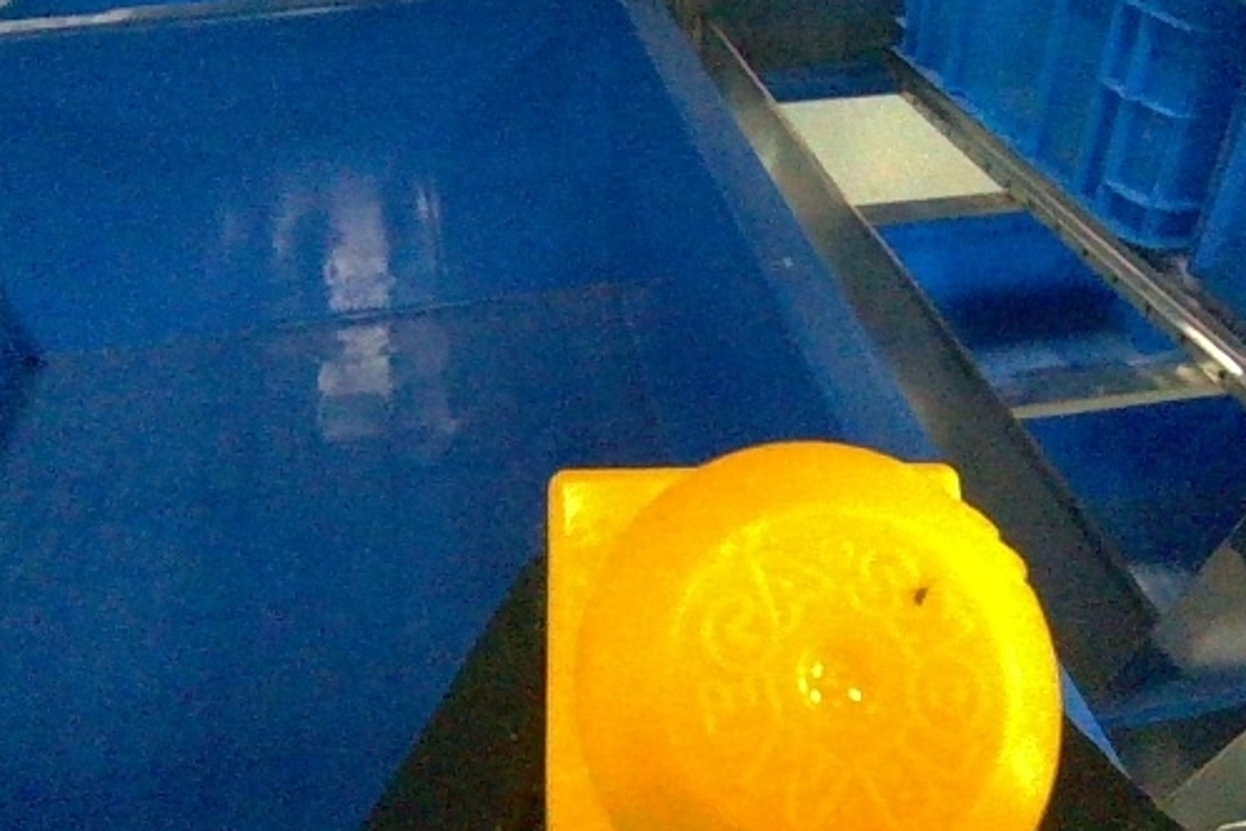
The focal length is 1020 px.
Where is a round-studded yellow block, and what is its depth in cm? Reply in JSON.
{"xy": [819, 699], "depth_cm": 6.0}
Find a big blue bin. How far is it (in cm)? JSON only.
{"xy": [218, 324], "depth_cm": 53.2}
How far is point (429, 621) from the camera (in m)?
0.404
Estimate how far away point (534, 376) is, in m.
0.507
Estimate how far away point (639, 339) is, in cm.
50.0
